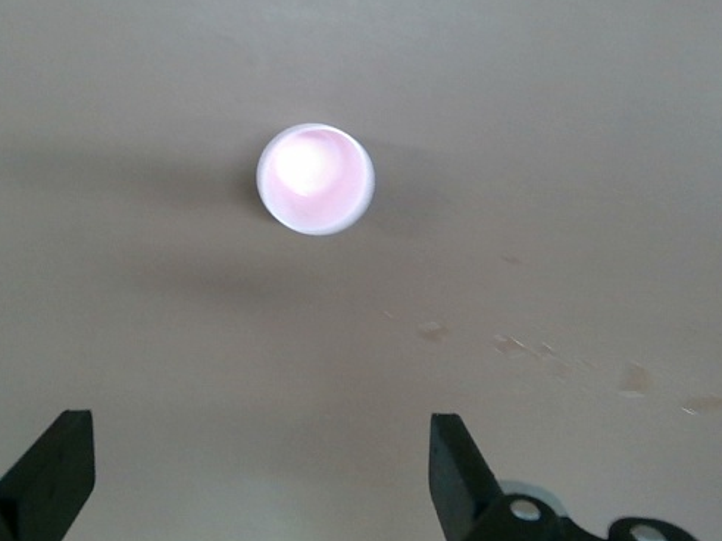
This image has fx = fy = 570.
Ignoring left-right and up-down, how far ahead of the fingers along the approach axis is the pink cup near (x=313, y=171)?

0.286 meters

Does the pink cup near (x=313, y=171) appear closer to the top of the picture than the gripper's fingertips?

yes

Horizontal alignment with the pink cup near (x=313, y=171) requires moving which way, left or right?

right

